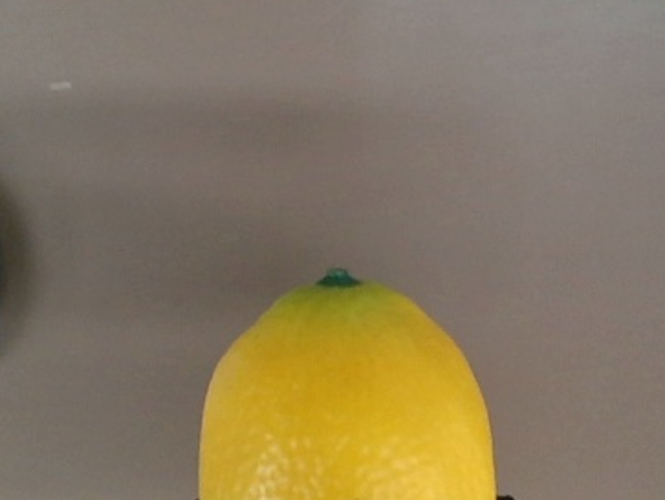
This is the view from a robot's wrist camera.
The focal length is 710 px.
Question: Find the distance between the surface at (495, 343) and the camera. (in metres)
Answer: 0.481 metres

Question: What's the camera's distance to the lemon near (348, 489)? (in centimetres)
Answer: 12.1 centimetres

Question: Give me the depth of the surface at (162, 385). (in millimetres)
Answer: 527 millimetres

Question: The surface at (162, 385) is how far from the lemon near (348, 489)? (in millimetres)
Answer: 429 millimetres

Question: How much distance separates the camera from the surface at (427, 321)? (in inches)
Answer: 5.9 inches

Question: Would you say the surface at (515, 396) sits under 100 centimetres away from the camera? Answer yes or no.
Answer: yes

